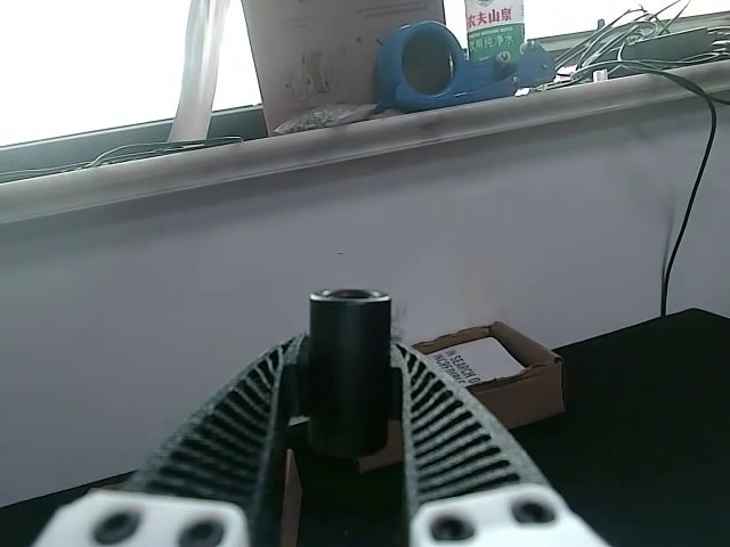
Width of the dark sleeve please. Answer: 2.2 centimeters
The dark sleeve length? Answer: 4.1 centimeters
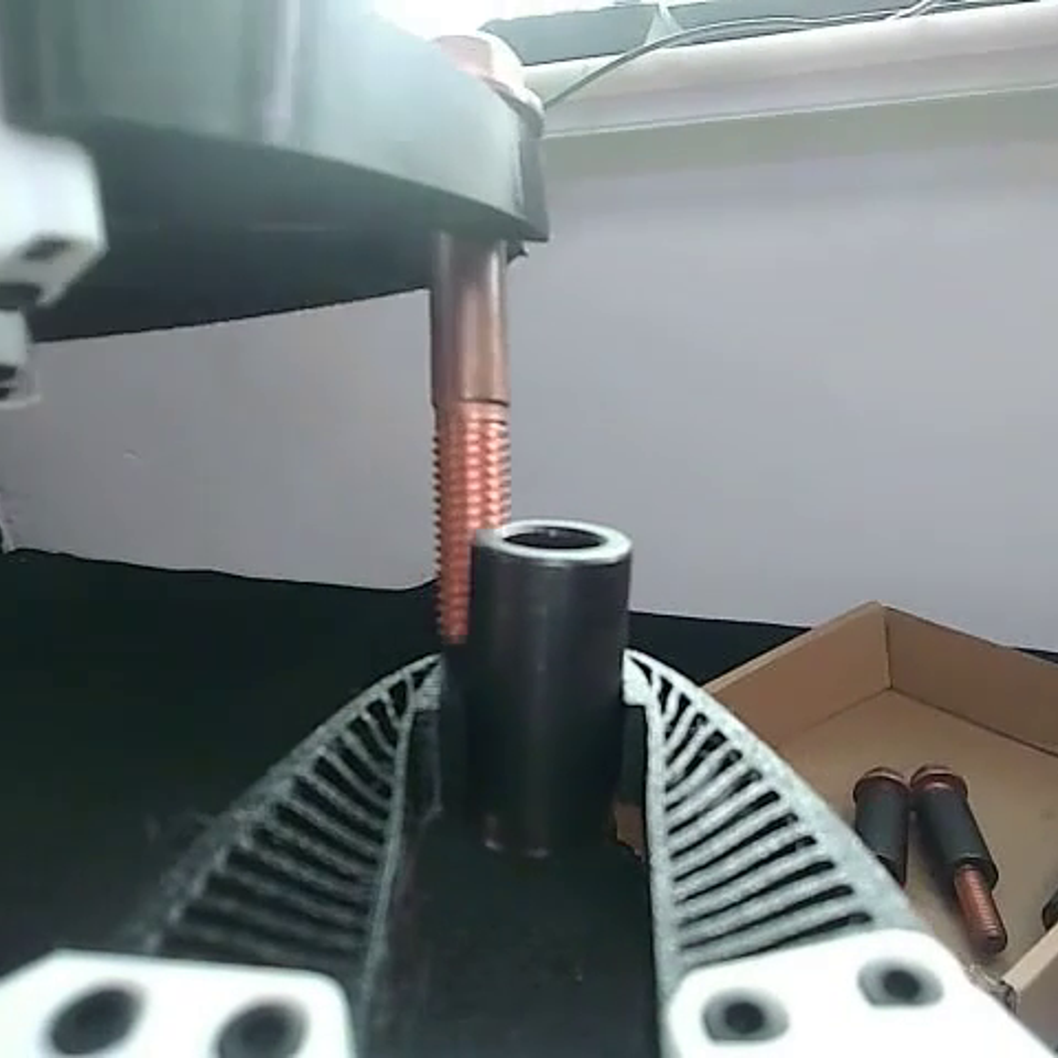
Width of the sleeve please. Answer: 2.2 centimeters
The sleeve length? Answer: 4.4 centimeters
